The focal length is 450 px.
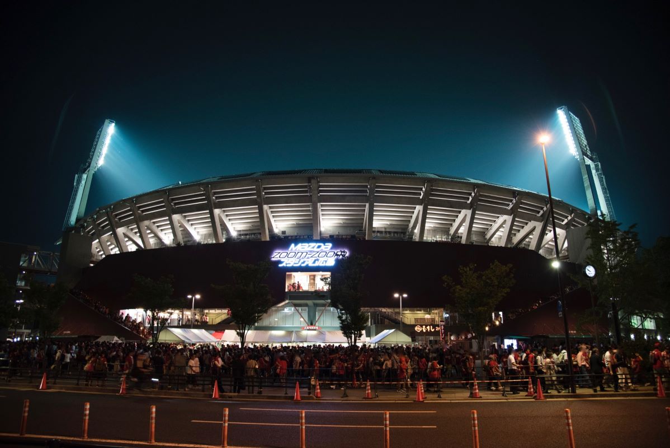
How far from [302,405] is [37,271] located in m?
61.6

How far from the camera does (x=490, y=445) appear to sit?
7766mm

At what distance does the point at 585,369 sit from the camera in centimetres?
1720

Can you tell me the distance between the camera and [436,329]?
40625 millimetres

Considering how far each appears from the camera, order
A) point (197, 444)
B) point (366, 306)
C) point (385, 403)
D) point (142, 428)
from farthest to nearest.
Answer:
1. point (366, 306)
2. point (385, 403)
3. point (142, 428)
4. point (197, 444)

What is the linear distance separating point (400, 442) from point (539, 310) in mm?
34159

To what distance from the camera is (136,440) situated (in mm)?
8062

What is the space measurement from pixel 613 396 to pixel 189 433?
1317cm

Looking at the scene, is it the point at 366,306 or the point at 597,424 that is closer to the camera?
the point at 597,424

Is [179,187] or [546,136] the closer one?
[546,136]

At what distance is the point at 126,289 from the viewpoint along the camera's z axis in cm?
4681

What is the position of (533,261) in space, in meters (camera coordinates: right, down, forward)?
(20.19, 3.79, 46.16)

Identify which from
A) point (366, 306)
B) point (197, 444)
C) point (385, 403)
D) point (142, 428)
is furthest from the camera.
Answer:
point (366, 306)

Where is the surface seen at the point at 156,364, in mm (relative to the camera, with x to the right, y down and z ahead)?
(-6974, 5490, 17688)

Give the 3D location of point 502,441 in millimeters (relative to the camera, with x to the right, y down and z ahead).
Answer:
(3003, 3886, 8125)

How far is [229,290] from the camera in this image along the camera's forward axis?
27578 mm

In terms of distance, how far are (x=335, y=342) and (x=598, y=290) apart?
690 inches

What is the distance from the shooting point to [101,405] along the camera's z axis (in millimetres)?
12812

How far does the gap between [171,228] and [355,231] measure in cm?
2047

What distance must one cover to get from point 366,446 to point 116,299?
45914 millimetres

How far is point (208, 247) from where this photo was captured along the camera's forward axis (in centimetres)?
4612

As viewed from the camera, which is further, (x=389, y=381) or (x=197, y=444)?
(x=389, y=381)

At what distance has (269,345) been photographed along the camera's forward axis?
1374 inches
